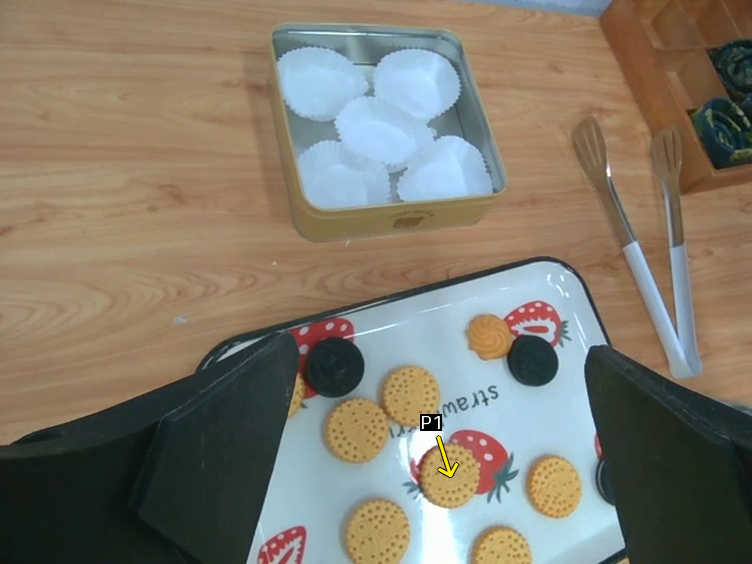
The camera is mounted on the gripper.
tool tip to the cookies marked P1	27.8 cm
